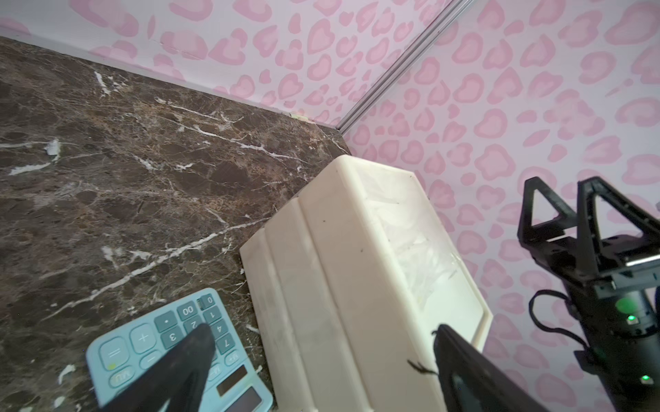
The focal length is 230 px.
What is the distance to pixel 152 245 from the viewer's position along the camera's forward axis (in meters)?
0.278

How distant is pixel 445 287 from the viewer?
9.67 inches

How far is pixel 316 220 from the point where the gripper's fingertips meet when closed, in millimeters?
142

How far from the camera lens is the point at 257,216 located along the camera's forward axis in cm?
40.3

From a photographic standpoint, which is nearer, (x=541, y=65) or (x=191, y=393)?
(x=191, y=393)

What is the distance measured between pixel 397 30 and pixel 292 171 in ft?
1.494

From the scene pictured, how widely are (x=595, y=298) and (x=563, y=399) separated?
1.977 feet

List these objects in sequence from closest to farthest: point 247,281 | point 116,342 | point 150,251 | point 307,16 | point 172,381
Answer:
point 172,381, point 116,342, point 150,251, point 247,281, point 307,16

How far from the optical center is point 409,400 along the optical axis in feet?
0.544

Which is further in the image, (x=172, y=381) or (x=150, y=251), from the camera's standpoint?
(x=150, y=251)

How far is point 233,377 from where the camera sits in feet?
0.801

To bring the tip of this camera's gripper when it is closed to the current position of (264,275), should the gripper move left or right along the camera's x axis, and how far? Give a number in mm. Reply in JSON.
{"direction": "left", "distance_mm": 74}

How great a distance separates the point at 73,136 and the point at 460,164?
785mm

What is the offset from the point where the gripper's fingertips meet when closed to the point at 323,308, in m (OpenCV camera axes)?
(0.001, 0.044, 0.129)

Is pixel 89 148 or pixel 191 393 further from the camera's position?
pixel 89 148

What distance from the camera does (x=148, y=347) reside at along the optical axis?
0.222m

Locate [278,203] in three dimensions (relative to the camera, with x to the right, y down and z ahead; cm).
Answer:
(-8.6, -0.3, 45.2)

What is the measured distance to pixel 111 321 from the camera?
0.226 metres

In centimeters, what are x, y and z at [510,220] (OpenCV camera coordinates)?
(48.8, 3.7, 59.7)

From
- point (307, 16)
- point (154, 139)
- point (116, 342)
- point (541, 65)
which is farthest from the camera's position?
point (541, 65)

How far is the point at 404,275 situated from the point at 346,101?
0.695 metres

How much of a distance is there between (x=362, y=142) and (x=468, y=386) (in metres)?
0.816

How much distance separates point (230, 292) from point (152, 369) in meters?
0.263

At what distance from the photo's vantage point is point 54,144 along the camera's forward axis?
0.860ft

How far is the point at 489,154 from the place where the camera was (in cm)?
60.7

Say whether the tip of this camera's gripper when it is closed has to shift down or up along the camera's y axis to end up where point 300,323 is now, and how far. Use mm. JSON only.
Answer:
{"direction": "down", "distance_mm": 69}

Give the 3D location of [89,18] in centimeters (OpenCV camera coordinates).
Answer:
(-33.6, -25.3, 33.2)
